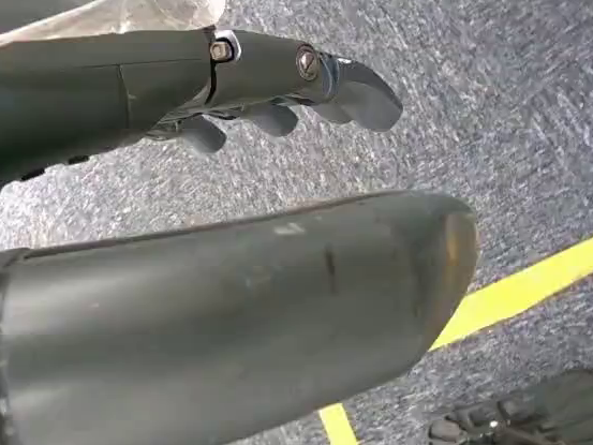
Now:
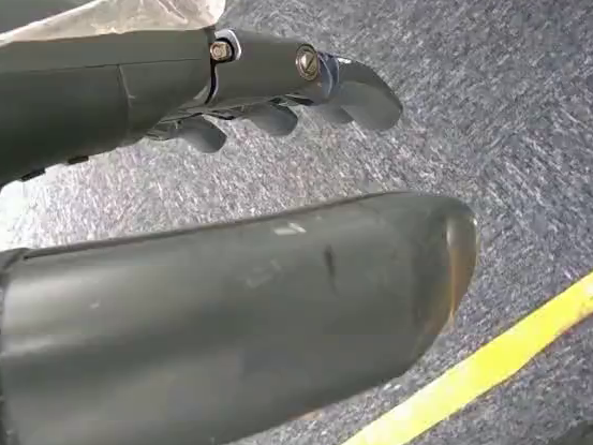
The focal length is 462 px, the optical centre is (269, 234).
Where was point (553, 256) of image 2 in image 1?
[588, 201]
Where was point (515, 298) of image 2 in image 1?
[537, 239]
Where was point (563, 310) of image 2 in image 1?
[585, 257]
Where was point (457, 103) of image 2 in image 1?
[517, 18]
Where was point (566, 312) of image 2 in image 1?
[588, 260]
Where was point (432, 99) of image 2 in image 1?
[489, 10]
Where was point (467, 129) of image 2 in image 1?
[522, 50]
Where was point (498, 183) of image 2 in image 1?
[544, 116]
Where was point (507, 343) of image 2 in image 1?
[520, 283]
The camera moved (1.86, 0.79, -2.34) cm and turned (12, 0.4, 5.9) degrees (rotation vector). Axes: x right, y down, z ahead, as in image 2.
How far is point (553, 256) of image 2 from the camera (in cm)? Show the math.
In image 1: (588, 201)
Lens distortion: small
With the camera's turn undone = (588, 201) rotated by (-12, -0.4, -5.9) degrees = (583, 265)
Parallax in x = 583 - 553 = 30 px
Pixels from centre = 583 - 269 = 314 px
Depth = (focal length * move right - pixels from centre * move ahead) / parallax = (462 * 1.86 - 314 * (-2.34)) / 30 = (859.32 - (-734.76)) / 30 = 1594.08 / 30 = 53.1 cm
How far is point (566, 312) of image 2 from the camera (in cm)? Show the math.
In image 1: (588, 260)
Lens distortion: small
With the camera's turn undone = (588, 260) rotated by (-12, -0.4, -5.9) degrees = (598, 325)
Parallax in x = 598 - 566 = 32 px
Pixels from centre = 598 - 269 = 329 px
Depth = (focal length * move right - pixels from centre * move ahead) / parallax = (462 * 1.86 - 329 * (-2.34)) / 32 = (859.32 - (-769.86)) / 32 = 1629.18 / 32 = 50.9 cm
